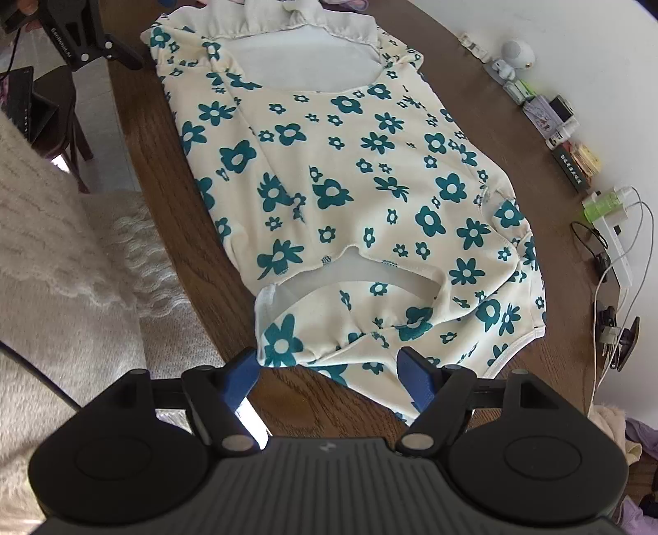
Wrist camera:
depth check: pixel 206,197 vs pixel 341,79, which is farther pixel 341,79
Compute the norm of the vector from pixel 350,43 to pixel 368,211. ~29 centimetres
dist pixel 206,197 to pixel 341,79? ~22 centimetres
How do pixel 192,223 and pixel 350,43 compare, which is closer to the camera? pixel 192,223
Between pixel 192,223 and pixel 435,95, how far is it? ~35 centimetres
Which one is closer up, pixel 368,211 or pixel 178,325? pixel 368,211
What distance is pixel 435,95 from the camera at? ~34 centimetres
